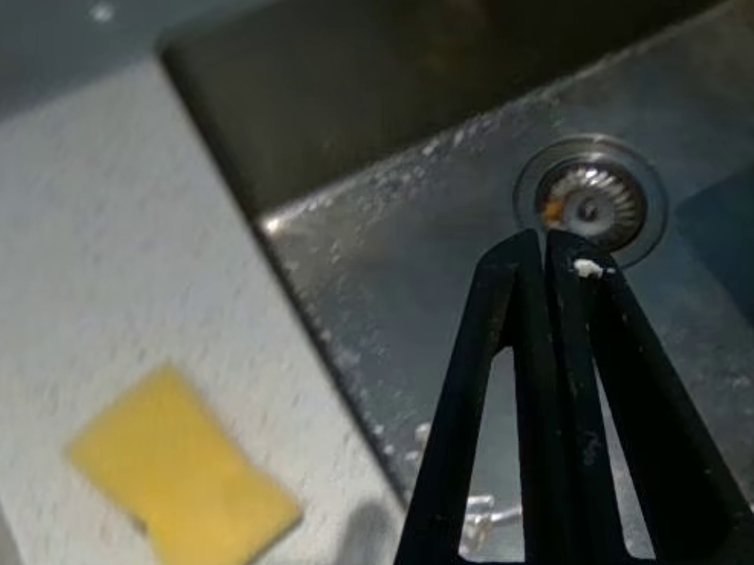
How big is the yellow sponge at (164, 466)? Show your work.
True size ≈ 8.9 cm
Edges: (111, 407), (250, 561)
Size in the image = √((250 - 111)² + (561 - 407)²) = 207 px
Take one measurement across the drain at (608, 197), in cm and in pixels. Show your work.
True size ≈ 11.0 cm
Edges: (526, 164), (664, 221)
Size in the image = √((664 - 526)² + (221 - 164)²) = 149 px
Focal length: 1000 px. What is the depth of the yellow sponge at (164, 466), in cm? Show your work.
Distance from the camera = focal length × true size / size in the image = 1000 × 8.9 / 207 = 43.0 cm
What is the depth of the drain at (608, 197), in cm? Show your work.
Distance from the camera = focal length × true size / size in the image = 1000 × 11.0 / 149 = 73.8 cm
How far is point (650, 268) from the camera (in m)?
0.717
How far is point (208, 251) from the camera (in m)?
0.468
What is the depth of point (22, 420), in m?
0.433
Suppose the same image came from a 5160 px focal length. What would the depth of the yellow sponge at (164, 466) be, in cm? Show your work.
Distance from the camera = focal length × true size / size in the image = 5160 × 8.9 / 207 = 221.9 cm
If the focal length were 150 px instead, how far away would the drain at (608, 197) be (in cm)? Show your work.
Distance from the camera = focal length × true size / size in the image = 150 × 11.0 / 149 = 11.1 cm
